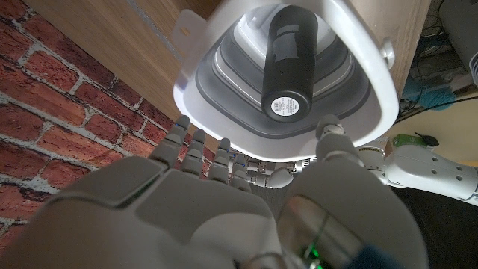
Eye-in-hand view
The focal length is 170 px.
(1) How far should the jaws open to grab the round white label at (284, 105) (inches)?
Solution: 1.5
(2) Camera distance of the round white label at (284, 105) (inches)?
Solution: 9.1
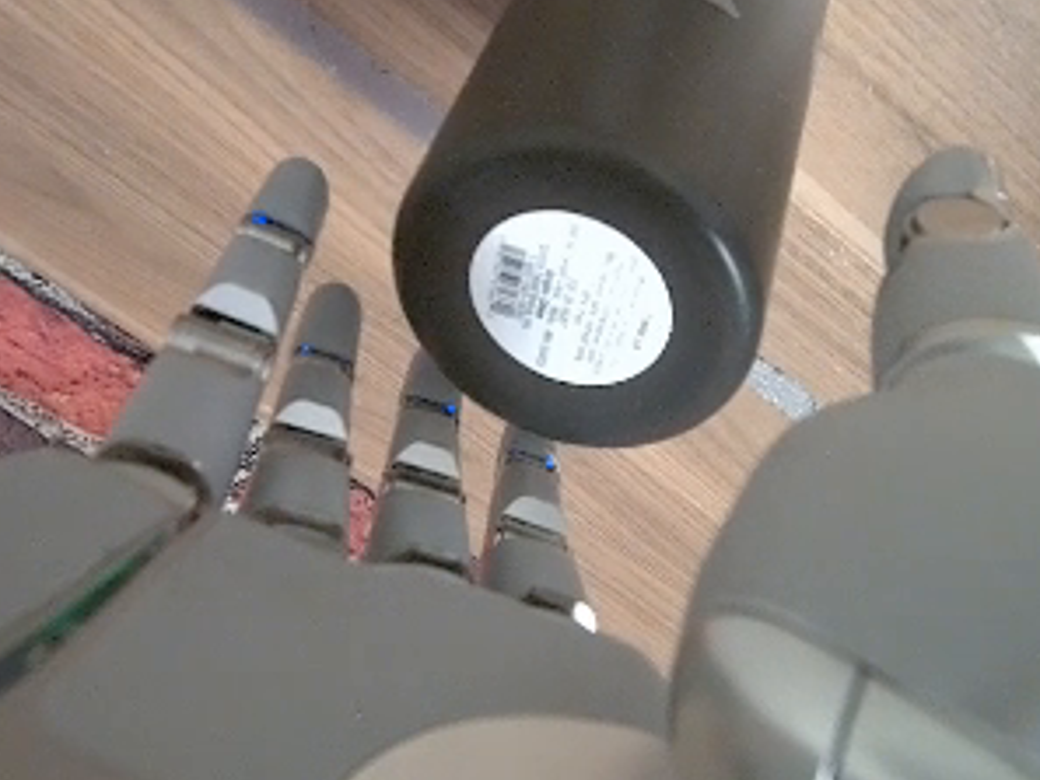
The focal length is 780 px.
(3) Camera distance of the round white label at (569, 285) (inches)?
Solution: 5.6
